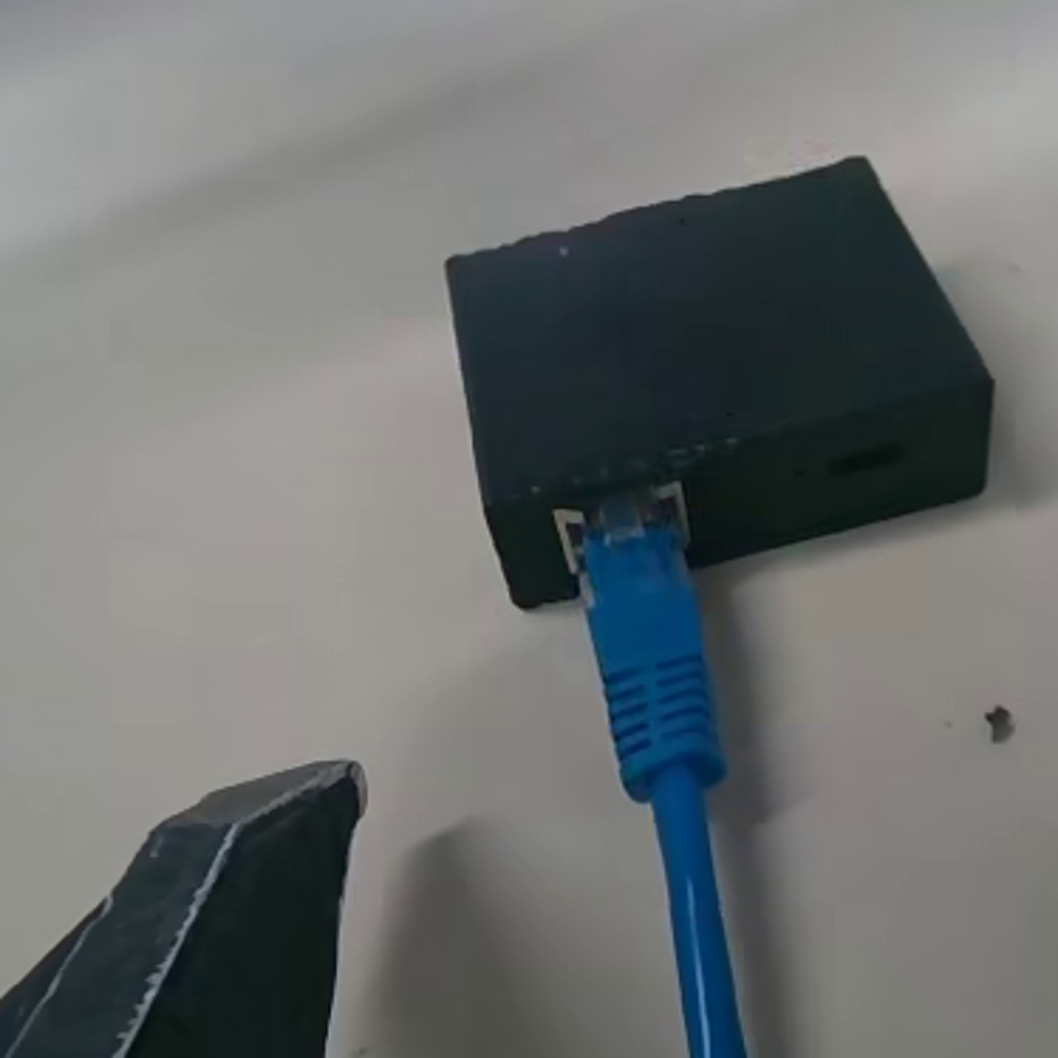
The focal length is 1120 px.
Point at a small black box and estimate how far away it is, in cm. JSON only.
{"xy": [756, 346], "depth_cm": 12.5}
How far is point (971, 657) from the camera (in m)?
0.12
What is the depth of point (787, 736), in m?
0.12
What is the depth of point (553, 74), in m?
0.19
